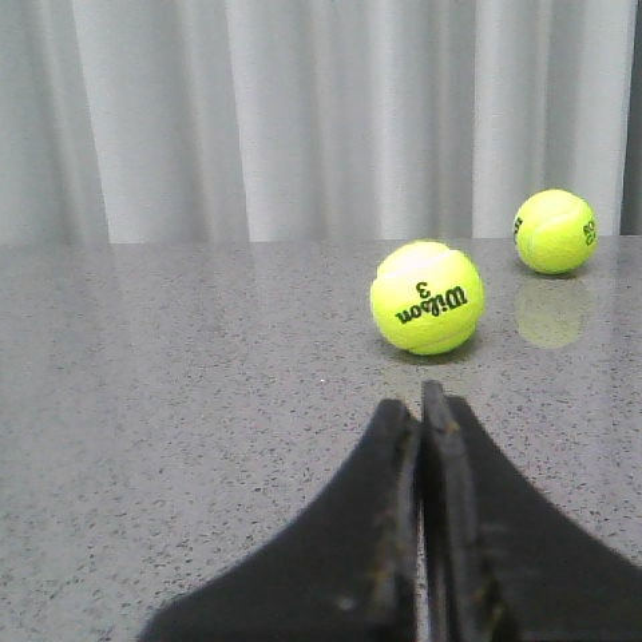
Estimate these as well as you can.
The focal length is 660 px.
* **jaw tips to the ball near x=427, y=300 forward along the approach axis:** 0.236 m
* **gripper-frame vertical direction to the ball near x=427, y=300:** down
